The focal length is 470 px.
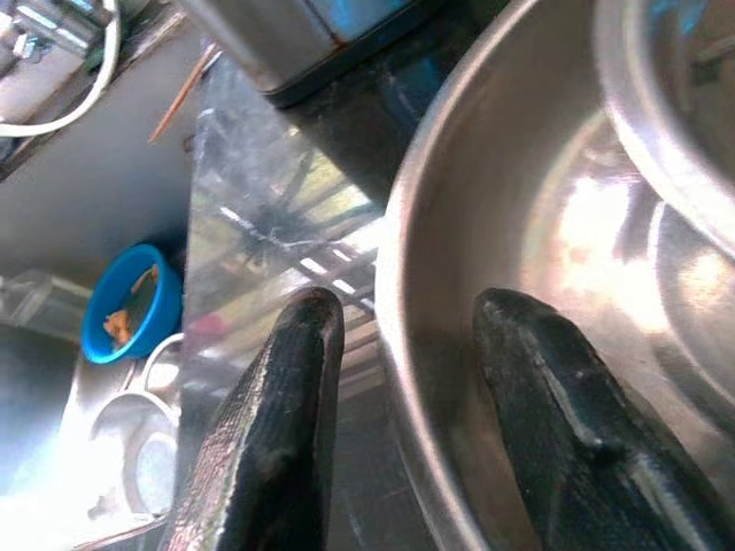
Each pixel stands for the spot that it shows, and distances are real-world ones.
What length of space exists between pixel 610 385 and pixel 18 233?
706 mm

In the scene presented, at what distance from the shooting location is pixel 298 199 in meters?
0.200

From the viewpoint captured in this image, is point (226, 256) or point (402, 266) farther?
point (226, 256)

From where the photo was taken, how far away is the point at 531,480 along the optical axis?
0.072 metres

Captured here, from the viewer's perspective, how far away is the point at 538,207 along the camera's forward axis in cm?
13.2

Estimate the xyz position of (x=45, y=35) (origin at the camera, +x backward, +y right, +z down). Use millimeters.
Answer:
(-279, -197, -145)

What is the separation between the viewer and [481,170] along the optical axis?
0.129 metres

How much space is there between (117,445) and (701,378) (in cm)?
58.2

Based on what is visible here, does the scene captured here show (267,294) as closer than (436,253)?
No

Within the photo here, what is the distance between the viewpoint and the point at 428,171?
0.119m

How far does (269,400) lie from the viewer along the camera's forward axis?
0.063 metres

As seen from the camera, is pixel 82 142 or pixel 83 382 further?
pixel 83 382

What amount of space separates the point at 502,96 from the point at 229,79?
8.34 inches

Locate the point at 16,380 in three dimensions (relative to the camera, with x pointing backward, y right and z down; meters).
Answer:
(-0.600, -0.462, 0.147)

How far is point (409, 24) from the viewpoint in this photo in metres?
0.200

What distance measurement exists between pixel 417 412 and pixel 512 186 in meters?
0.074

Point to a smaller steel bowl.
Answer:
[678,103]

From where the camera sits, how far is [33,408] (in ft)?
1.984
